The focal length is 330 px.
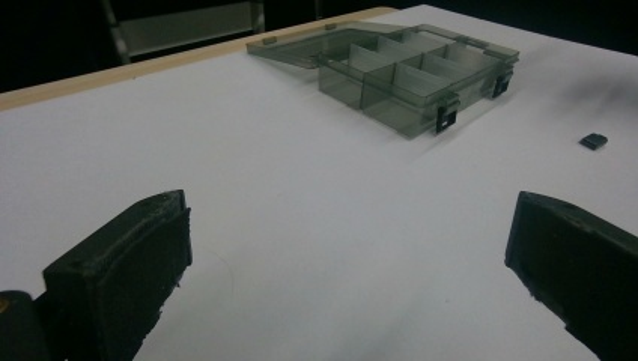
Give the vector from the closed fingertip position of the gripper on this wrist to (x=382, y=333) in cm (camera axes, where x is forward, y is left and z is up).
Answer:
(5.3, -2.3, -7.1)

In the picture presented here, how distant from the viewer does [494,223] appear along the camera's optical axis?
0.226 m

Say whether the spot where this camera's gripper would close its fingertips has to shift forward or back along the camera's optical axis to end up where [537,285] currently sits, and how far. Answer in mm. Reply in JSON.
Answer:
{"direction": "back", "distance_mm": 33}

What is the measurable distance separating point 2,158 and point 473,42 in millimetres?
482

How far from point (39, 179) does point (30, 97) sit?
145 mm

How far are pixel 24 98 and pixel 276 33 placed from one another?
314 millimetres

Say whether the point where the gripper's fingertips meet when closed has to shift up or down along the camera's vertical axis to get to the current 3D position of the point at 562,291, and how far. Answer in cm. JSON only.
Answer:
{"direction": "down", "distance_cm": 1.8}

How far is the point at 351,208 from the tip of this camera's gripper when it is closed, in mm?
119

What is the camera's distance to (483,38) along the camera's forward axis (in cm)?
51.9

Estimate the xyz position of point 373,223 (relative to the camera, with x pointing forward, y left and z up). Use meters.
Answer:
(0.221, -0.037, -0.029)

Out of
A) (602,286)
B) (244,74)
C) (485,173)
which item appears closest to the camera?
(602,286)

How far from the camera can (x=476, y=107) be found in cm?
34.9

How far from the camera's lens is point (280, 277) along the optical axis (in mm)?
188

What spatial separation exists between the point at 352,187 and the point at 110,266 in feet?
0.659

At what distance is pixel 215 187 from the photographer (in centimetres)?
24.1

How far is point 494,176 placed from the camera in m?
0.264

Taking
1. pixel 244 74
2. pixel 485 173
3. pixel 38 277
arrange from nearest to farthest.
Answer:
pixel 38 277 → pixel 485 173 → pixel 244 74

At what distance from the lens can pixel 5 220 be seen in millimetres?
210

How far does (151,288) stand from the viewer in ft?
0.223

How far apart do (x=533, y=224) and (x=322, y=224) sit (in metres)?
0.148

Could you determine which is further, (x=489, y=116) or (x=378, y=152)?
(x=489, y=116)

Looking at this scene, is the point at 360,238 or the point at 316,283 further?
the point at 360,238

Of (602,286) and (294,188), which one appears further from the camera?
(294,188)

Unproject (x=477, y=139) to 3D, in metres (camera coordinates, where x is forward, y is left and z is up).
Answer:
(0.304, -0.148, 0.039)

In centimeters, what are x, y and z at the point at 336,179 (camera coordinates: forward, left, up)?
(25.2, -1.3, 0.1)

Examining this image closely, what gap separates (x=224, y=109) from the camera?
32.3cm

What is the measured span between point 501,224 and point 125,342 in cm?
23.2
